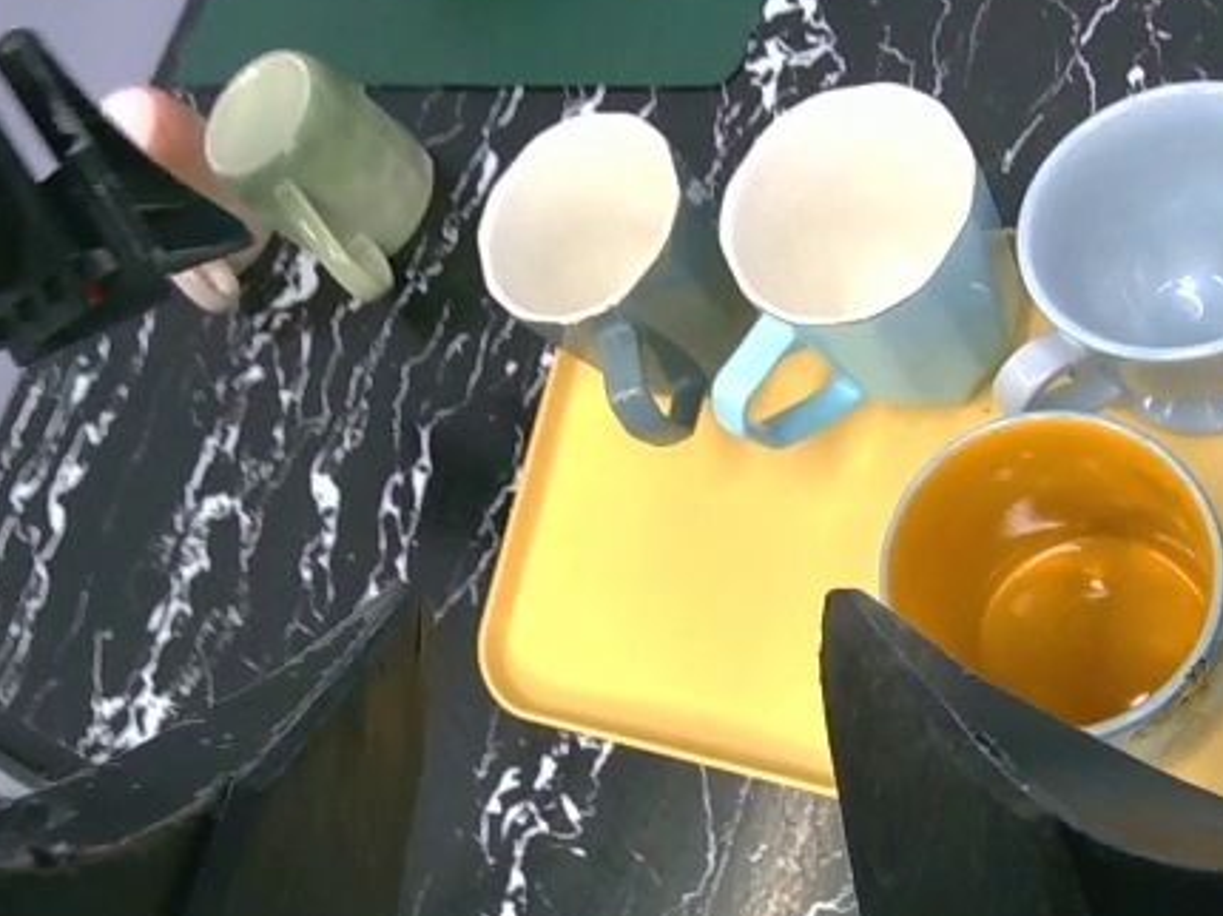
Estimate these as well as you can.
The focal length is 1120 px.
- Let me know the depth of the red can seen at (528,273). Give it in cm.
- No red can in view, so I can't say.
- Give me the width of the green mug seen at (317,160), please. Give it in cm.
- 8.1 centimeters
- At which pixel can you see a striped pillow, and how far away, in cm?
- I can't find the striped pillow in this picture.
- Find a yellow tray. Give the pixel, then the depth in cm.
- (684,601), 45.2 centimeters
